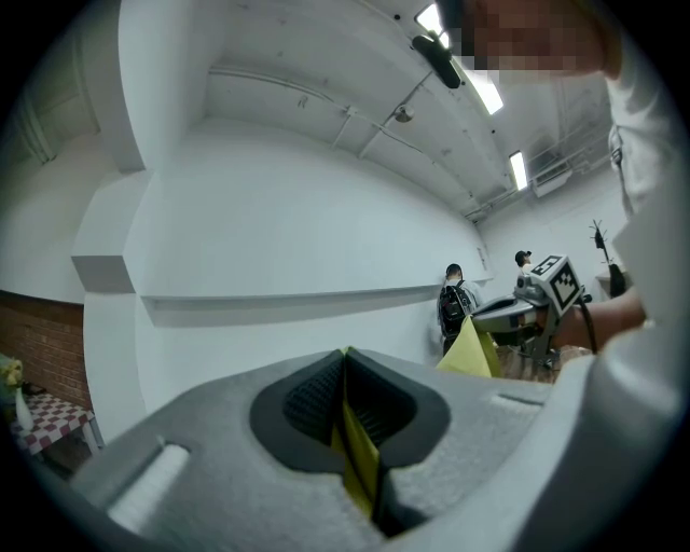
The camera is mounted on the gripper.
- Depth to point (306, 297), please. Reply in plain English.
- 42.5 inches from the camera.
- Find the distance between point (421, 136) and the camera. Reply in plain English.
- It's roughly 64.0 inches from the lens.
- Work out which of point (263, 147) and point (281, 128) is closer to the camera. Reply in plain English.
- Should be point (263, 147).
